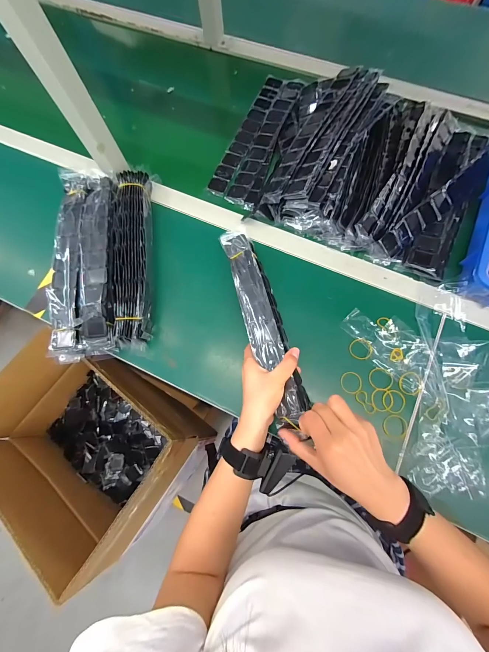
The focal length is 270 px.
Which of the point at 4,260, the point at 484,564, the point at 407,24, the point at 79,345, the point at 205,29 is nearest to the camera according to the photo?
the point at 484,564

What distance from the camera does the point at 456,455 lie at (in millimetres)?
389

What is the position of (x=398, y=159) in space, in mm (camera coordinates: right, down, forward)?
(282, -305, 489)

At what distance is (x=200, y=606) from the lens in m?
0.295

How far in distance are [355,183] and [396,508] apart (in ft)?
1.590

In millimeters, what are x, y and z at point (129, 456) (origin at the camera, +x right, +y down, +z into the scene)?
(-308, 351, 718)

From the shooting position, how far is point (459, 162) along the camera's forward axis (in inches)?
20.04

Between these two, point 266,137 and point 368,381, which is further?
point 266,137

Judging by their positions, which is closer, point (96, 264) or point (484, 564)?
point (484, 564)

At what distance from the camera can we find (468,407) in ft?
1.338

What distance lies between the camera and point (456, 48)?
66.1cm

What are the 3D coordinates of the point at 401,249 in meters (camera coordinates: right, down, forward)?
(0.272, -0.132, 0.462)

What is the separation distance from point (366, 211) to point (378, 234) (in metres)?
0.044

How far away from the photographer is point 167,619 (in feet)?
0.779

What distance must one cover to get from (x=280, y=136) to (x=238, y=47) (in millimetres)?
312

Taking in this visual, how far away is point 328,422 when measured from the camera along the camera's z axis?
301 millimetres

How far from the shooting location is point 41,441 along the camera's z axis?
729mm

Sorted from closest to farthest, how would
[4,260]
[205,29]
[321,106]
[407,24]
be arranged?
[321,106] → [205,29] → [407,24] → [4,260]

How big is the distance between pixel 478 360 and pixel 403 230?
0.241 m

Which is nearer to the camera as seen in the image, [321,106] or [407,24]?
[321,106]

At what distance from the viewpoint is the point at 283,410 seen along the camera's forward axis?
357mm

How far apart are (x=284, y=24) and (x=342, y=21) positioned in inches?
6.65

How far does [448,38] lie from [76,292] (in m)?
1.061
